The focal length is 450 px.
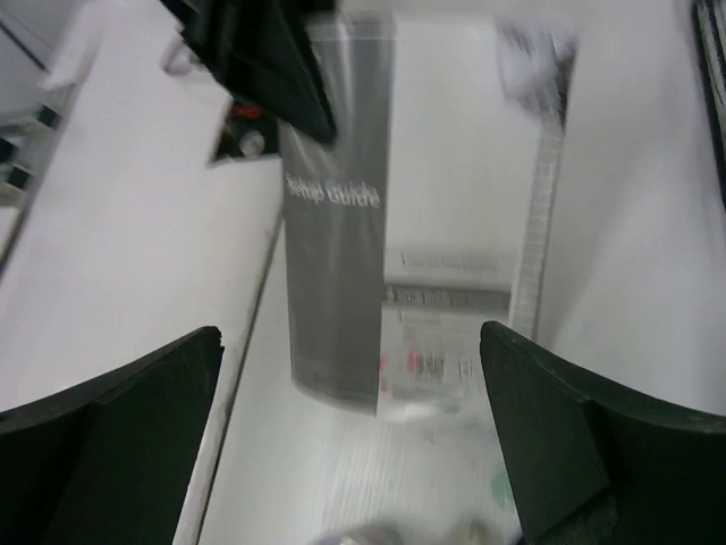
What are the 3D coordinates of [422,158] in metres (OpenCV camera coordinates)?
(0.033, -0.067, 0.258)

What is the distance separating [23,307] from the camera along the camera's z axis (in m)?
0.619

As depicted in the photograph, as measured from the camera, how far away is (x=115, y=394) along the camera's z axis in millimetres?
89

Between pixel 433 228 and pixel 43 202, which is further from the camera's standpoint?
pixel 43 202

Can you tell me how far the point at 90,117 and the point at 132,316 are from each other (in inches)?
16.86

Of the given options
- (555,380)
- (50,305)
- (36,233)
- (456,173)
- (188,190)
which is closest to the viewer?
(555,380)

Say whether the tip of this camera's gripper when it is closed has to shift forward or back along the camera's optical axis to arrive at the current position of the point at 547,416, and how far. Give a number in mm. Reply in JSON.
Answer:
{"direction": "back", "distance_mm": 55}

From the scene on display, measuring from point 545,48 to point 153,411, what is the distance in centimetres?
24.1

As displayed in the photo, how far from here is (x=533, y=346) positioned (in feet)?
0.378

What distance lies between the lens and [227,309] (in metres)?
0.443

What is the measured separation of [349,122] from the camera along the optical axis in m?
0.262

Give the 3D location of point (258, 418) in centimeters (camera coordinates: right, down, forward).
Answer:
(-9.3, 12.3, 38.6)

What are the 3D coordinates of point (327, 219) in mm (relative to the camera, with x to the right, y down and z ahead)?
(-24, -35, 284)

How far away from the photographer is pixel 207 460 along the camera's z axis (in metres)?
0.392

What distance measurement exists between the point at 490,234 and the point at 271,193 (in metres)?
0.281

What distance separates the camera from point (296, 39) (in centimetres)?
25.3

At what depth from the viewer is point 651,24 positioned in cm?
35.3

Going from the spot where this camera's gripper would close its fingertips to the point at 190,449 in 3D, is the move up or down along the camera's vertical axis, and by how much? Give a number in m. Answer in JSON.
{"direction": "down", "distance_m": 0.028}

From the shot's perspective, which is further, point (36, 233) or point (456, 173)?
point (36, 233)

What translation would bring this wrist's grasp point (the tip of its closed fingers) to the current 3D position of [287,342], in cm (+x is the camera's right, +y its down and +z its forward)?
(-6.4, 4.0, 25.1)

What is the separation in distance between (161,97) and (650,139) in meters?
0.621

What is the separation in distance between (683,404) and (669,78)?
238 millimetres

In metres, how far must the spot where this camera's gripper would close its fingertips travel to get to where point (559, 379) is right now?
0.073

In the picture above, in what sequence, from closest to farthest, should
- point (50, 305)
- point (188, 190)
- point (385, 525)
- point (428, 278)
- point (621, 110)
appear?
point (428, 278) < point (385, 525) < point (621, 110) < point (188, 190) < point (50, 305)

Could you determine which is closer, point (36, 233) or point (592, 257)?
point (592, 257)

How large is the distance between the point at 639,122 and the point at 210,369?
1.138ft

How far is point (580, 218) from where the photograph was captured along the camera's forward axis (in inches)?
12.77
